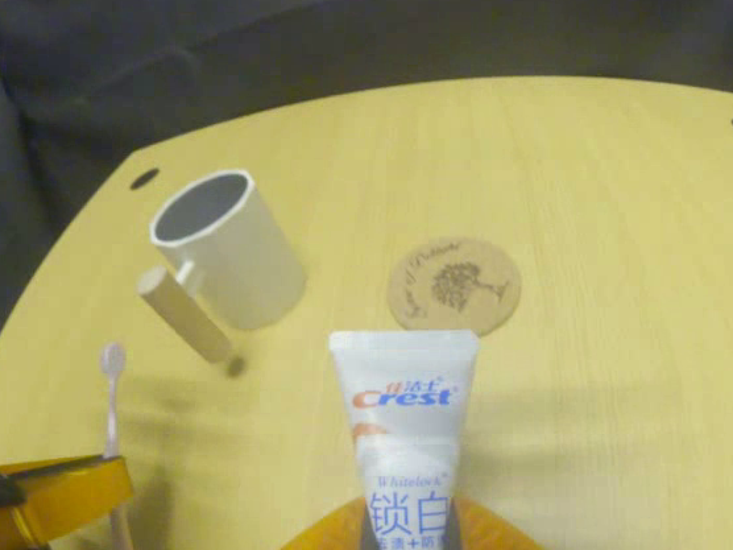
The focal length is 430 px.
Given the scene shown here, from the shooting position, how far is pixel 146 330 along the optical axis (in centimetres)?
33.3

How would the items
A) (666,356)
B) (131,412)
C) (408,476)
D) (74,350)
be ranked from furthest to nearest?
(74,350) → (131,412) → (666,356) → (408,476)

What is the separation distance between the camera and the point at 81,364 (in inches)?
13.00

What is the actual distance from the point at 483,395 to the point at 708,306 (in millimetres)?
167

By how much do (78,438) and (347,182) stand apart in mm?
360

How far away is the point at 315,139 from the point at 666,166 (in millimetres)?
396

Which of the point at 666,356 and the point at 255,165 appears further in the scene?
the point at 255,165

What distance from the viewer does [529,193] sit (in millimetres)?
337

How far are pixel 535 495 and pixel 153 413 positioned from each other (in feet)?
0.846

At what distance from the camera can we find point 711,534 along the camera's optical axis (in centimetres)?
11.5

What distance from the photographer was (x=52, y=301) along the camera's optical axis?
1.427 feet

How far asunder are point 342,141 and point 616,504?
46.9cm

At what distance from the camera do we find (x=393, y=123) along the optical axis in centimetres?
48.5

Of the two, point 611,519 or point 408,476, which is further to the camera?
point 611,519

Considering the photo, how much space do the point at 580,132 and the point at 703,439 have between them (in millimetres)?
370

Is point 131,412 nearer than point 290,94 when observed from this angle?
Yes

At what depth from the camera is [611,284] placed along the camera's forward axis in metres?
0.246

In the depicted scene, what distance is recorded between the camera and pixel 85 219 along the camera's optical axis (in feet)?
1.872

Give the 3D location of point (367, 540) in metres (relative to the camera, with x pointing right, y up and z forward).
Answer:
(-0.002, -0.093, 0.109)

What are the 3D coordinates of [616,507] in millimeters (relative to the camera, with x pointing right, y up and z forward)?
(118, -122, 147)

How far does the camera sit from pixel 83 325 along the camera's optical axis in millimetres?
371

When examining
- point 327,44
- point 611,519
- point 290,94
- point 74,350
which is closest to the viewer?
point 611,519

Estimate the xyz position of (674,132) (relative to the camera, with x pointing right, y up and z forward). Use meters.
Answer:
(0.341, 0.203, 0.369)
